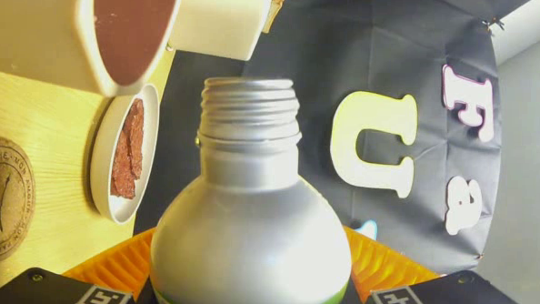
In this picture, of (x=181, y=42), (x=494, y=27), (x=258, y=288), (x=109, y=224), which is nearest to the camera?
(x=258, y=288)

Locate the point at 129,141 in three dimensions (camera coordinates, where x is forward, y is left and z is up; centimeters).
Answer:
(32.2, 16.3, 0.9)

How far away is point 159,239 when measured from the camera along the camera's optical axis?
8.7 cm

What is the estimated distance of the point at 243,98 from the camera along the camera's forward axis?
78 millimetres

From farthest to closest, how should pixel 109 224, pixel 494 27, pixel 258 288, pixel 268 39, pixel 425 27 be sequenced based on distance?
pixel 494 27 → pixel 425 27 → pixel 268 39 → pixel 109 224 → pixel 258 288

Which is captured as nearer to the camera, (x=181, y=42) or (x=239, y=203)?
(x=239, y=203)

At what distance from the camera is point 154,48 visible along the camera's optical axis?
0.099 meters

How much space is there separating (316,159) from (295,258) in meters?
0.670

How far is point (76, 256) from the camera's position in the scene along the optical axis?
0.789 feet

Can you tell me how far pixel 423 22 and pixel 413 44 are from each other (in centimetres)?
15.5

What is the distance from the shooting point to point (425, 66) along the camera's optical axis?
88.6 cm

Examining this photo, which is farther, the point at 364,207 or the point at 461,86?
the point at 461,86

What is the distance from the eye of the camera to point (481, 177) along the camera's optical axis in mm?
958

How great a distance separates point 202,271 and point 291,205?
3.3 cm

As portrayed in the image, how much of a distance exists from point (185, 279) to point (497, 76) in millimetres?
1524

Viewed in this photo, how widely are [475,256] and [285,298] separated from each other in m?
1.319

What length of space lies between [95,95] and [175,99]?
415 millimetres

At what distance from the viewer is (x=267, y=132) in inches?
3.16

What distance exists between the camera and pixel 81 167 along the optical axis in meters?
0.236

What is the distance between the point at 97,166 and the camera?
0.243 metres

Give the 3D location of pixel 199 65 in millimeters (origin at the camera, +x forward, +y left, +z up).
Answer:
(663, 167, 230)

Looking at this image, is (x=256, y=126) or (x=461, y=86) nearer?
(x=256, y=126)

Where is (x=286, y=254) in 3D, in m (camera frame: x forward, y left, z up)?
(0.077, -0.005, -0.032)
